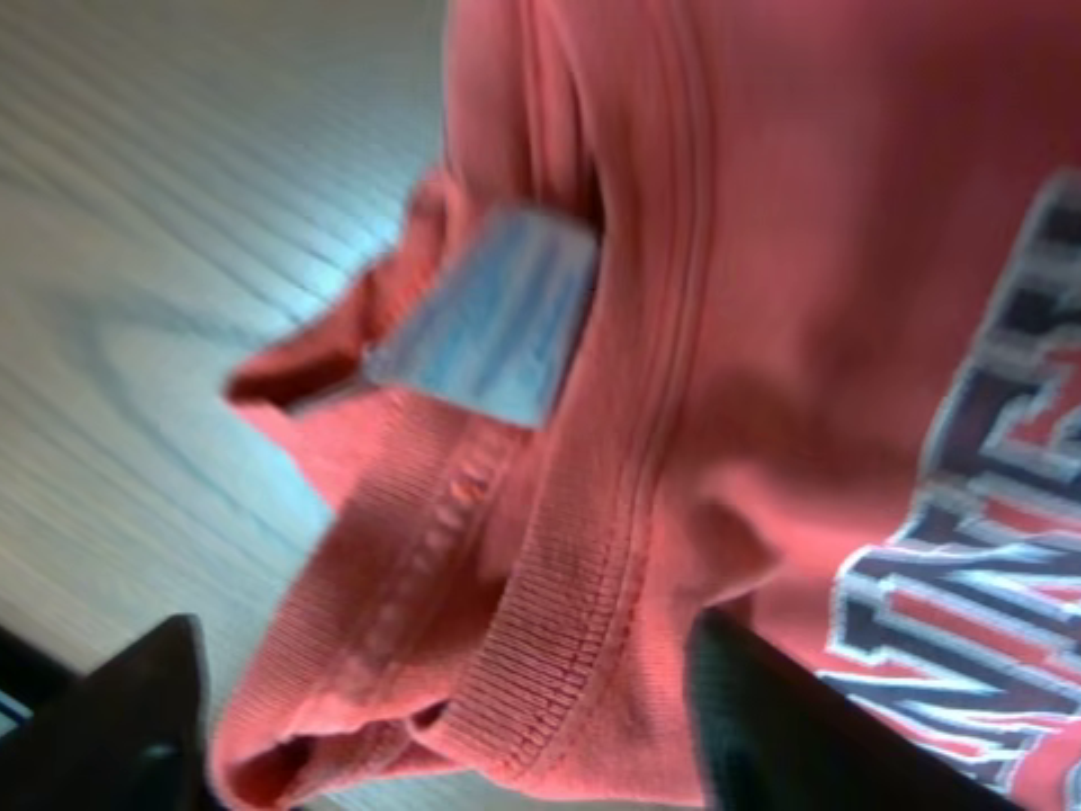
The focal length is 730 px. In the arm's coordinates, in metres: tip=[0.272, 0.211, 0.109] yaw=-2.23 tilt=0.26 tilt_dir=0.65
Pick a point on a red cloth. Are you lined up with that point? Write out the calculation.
Red cloth: pixel (845, 431)
Going straight down, the gripper lands at: (480, 563)
Offset right in the image ≈ 0.053 m
Offset up in the image ≈ 0.022 m
Image right, in the arm's axes = (cos(yaw), sin(yaw)) = (cos(-2.23), sin(-2.23)) = (-0.612, -0.790)
Image up, in the arm's axes = (-sin(yaw), cos(yaw)) = (0.790, -0.612)
Move = offset right * image right + offset up * image up = 0.053 * (-0.612, -0.790) + 0.022 * (0.790, -0.612) = (-0.015, -0.055) m
Target = tip + move = (0.272, 0.211) + (-0.015, -0.055) = (0.257, 0.156) m
Distance to move = sqrt((-0.015)^2 + (-0.055)^2) = 0.057 m
Lined up (within 0.02 m)? 0.057 >= 0.02, so no
